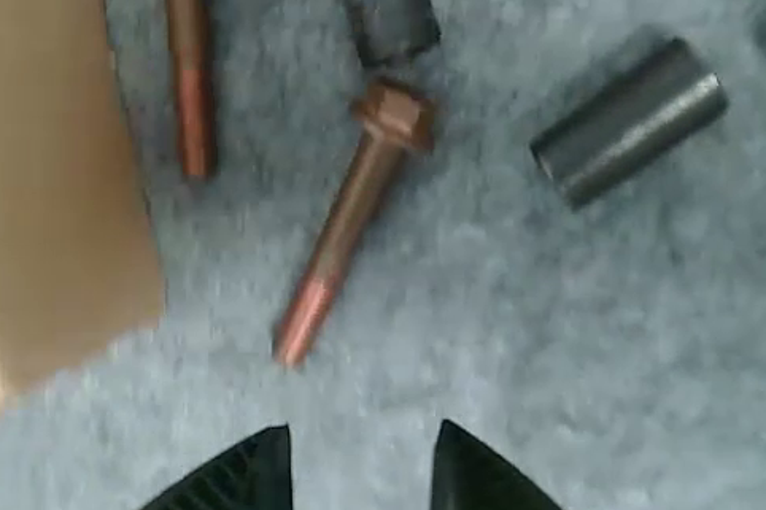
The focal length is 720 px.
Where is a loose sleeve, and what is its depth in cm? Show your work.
Pixel: (631, 116)
Opposite edges: (601, 87), (656, 157)
Size in pixels = √((656 − 601)² + (157 − 87)²) = 89 px
Physical size ≈ 1.8 cm
Depth = focal length × physical size ÷ size in pixels = 720 × 1.8 ÷ 89 = 14.6 cm
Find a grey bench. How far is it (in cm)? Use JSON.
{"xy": [588, 412], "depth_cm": 17.5}
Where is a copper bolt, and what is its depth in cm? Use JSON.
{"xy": [345, 226], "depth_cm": 16.8}
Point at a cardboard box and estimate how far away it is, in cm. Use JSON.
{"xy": [3, 172], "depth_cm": 14.5}
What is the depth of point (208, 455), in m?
0.214
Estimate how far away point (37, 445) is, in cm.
23.4
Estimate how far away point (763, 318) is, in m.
0.157
